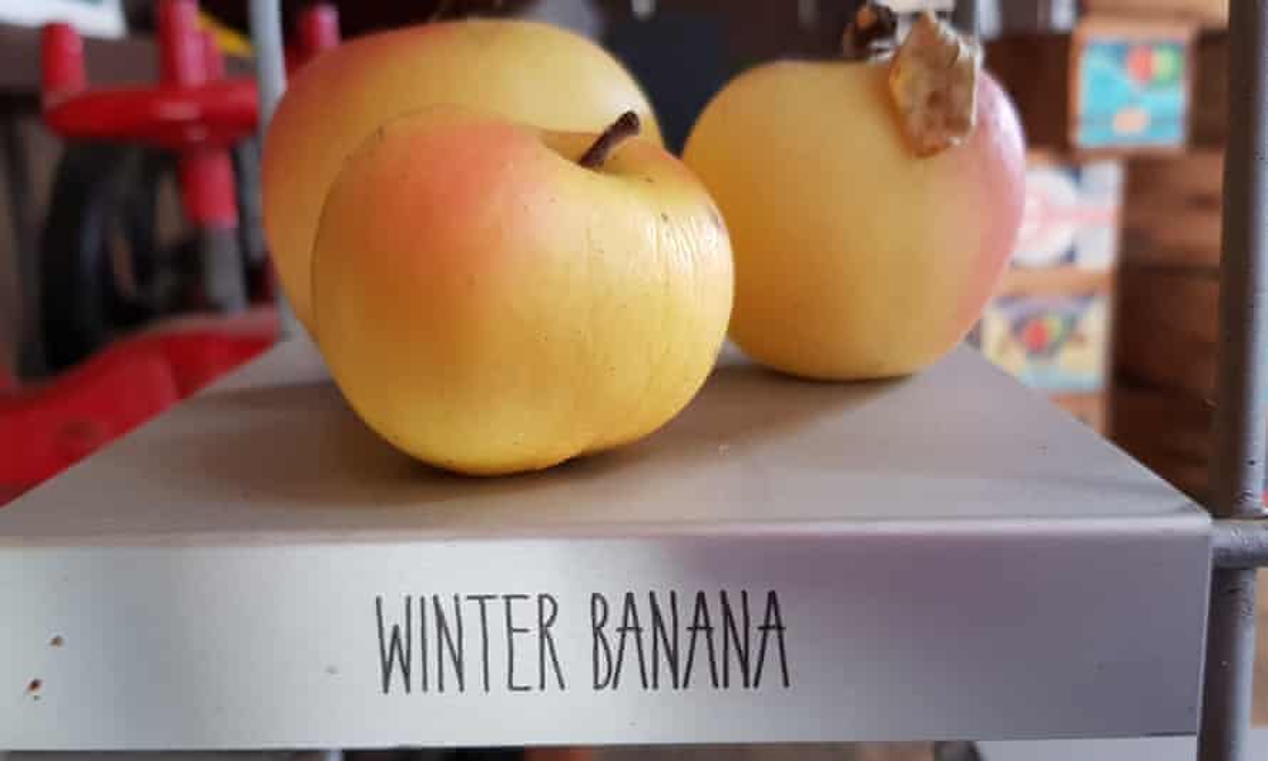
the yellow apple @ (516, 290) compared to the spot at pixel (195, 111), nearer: The yellow apple @ (516, 290)
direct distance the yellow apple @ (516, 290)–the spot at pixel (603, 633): 2.6 inches
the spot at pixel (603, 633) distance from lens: 12.2 inches
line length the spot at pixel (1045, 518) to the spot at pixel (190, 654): 6.3 inches
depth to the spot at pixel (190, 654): 12.2 inches
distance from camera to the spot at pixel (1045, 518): 12.2 inches
